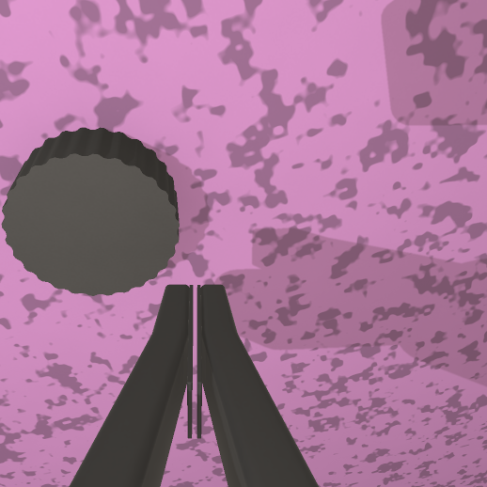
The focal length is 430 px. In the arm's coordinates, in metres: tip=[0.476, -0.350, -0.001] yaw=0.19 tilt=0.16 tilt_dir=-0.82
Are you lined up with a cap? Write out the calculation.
Cap: pixel (92, 212)
Where the gripper would land: (183, 203)
Gap right in the image ≈ -0.030 m
Gap up in the image ≈ 0.011 m, ignoring height (the point only appears below the landing spot because of the viewpoint)
Image right, in the arm's axes = (cos(yaw), sin(yaw)) = (cos(0.19), sin(0.19)) = (0.982, 0.189)
Image up, in the arm's axes = (-sin(yaw), cos(yaw)) = (-0.189, 0.982)
Move = gap right · image right + gap up · image up = -0.030 · (0.982, 0.189) + 0.011 · (-0.189, 0.982) = (-0.032, 0.005) m
Target = tip + move = (0.476, -0.350) + (-0.032, 0.005) = (0.444, -0.345) m
Length of the move = √((-0.032)² + 0.005²) = 0.032 m
Lined up (within 0.02 m)? 0.032 ≥ 0.02, so no
